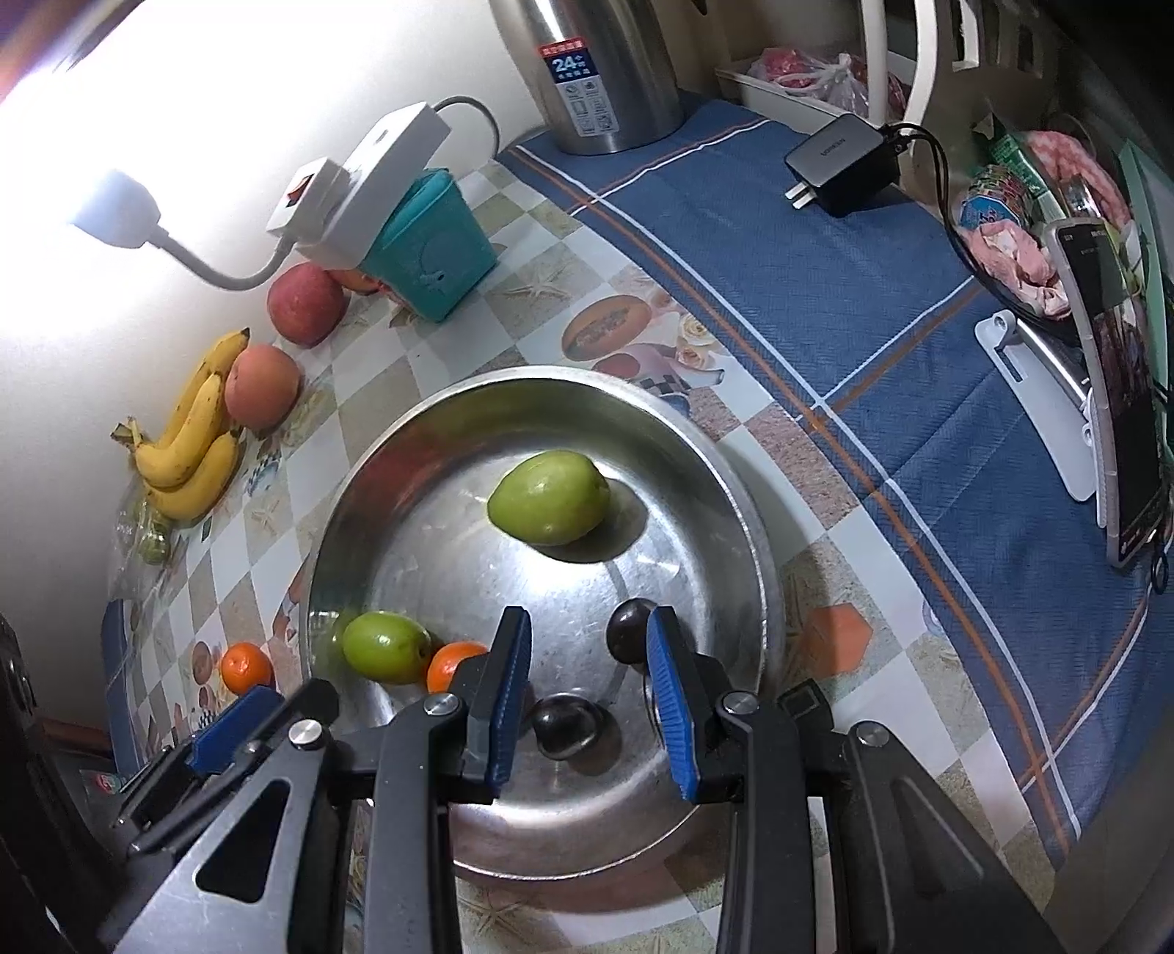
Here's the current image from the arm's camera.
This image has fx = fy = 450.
Set the gripper width for the large green fruit near (552, 498): how wide is it? Use cm.
=> 4.7 cm
How far into the scene is the metal bowl, counting from the camera? Use cm.
=> 23.5 cm
